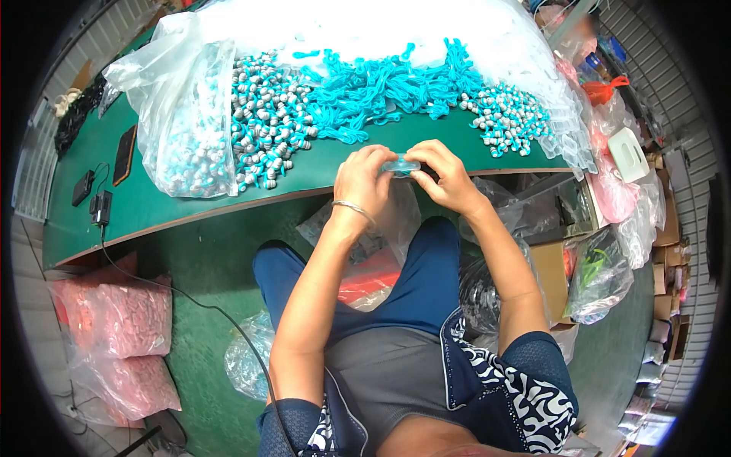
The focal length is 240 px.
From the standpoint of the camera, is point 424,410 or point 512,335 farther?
point 512,335

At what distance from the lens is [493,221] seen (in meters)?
0.326

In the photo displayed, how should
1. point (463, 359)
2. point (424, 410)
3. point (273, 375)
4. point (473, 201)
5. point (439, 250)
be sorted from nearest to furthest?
point (424, 410) → point (273, 375) → point (463, 359) → point (473, 201) → point (439, 250)

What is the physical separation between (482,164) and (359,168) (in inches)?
9.20

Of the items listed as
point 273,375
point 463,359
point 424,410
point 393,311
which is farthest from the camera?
point 393,311

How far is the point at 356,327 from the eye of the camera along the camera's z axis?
0.428 m

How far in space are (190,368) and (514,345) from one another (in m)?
1.525

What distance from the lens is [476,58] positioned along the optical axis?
1.259 ft

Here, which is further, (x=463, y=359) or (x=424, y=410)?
(x=463, y=359)

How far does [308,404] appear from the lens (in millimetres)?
209

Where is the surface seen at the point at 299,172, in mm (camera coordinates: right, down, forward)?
(-108, -94, 342)

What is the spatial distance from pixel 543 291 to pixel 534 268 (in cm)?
11.7

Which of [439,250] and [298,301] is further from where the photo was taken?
[439,250]

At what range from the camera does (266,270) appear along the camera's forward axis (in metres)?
0.517

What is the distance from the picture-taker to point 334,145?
35.5cm

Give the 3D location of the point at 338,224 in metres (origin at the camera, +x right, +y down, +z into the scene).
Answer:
(-0.038, -0.010, 0.290)

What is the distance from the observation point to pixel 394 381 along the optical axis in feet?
0.863

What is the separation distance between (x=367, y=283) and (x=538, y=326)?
1.309ft

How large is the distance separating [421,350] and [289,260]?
0.359m

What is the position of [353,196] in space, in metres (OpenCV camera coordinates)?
(-0.019, -0.046, 0.287)

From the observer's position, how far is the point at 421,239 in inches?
23.48

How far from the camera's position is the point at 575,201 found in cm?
60.4

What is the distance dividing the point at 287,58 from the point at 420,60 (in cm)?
25.2
